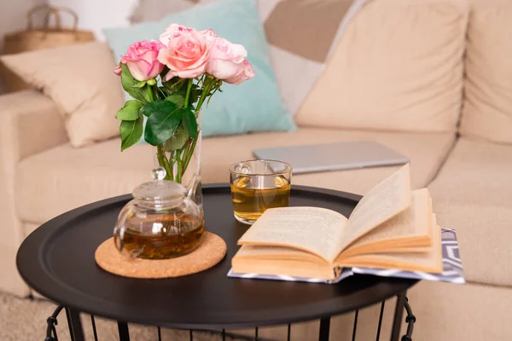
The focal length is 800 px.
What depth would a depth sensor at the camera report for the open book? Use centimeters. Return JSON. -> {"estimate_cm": 110.1}
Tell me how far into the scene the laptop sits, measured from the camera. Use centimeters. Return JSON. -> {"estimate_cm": 177.6}
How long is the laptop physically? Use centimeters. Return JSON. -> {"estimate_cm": 33.4}
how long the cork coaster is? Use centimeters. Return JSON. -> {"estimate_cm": 17.7}
